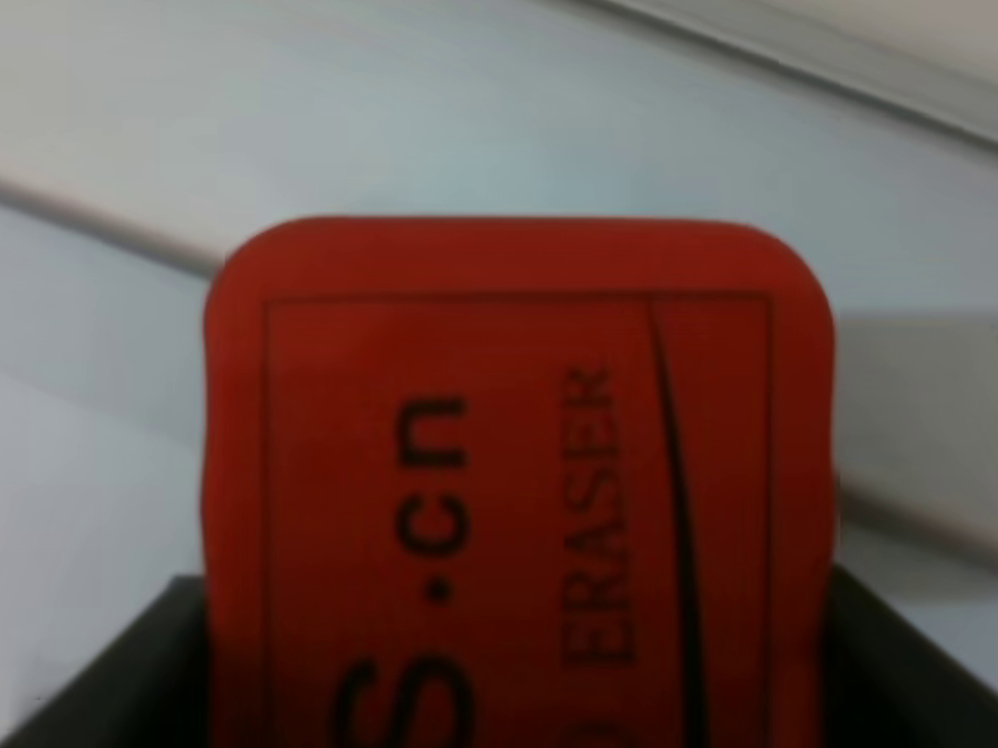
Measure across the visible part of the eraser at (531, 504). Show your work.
Real size ≈ 6.0 cm
Opposite edges: (204, 504), (833, 504)
Apparent size = 833 − 204 = 629 px
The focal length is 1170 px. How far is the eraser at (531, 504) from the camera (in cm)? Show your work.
Distance from the camera = focal length × real size ÷ apparent size = 1170 × 6.0 ÷ 629 = 11.2 cm
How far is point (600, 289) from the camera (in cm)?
11.2
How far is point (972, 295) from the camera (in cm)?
15.2
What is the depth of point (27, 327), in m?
0.15
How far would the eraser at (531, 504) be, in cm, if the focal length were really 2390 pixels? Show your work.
Distance from the camera = focal length × real size ÷ apparent size = 2390 × 6.0 ÷ 629 = 22.8 cm
